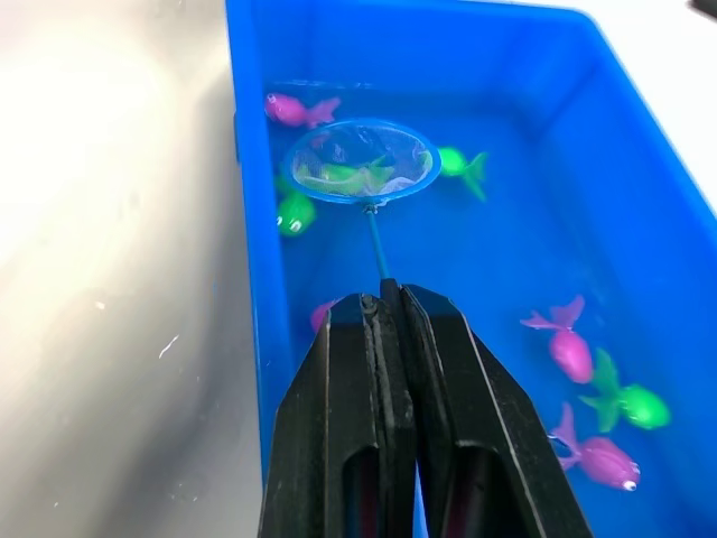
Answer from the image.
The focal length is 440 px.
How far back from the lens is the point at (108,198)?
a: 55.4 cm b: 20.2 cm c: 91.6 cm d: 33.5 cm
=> b
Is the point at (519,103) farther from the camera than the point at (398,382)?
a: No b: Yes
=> b
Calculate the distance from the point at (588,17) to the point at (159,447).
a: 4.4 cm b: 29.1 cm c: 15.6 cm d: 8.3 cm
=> b
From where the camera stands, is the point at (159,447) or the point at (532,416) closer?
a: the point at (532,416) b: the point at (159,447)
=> a
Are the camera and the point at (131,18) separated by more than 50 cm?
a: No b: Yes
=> a
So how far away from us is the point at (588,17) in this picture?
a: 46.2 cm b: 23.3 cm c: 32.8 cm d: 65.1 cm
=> b
